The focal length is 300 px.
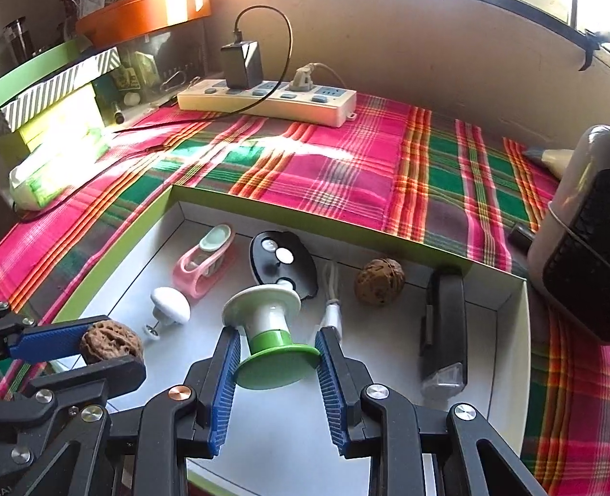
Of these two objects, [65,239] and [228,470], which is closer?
[228,470]

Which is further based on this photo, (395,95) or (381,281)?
(395,95)

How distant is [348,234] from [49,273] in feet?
0.797

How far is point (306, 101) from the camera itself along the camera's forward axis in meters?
0.314

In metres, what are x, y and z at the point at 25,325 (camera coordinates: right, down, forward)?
(-0.129, 0.035, 0.088)

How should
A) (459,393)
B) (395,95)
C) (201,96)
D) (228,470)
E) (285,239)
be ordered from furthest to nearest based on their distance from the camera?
1. (395,95)
2. (201,96)
3. (285,239)
4. (459,393)
5. (228,470)

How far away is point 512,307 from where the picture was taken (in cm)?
13.9

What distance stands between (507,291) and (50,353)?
24.5 cm

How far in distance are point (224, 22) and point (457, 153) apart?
0.479 m

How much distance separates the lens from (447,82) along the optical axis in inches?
14.84

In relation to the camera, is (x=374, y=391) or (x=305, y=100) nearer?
(x=374, y=391)

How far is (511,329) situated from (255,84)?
1.288 ft

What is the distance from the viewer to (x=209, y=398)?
7.1cm

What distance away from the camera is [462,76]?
1.175 feet

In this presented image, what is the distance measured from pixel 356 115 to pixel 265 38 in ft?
0.909

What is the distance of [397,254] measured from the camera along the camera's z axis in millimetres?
162

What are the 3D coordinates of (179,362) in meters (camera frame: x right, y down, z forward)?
(-0.067, 0.062, 0.142)

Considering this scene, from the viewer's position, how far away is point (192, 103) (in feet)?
1.219

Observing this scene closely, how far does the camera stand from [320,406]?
0.129 metres

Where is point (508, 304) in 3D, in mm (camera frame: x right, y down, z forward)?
(124, 32, 147)

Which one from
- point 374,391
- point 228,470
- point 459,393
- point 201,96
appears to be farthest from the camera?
point 201,96

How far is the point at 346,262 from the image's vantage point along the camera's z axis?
0.181 metres

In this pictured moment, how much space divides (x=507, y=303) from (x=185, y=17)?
1.918 ft
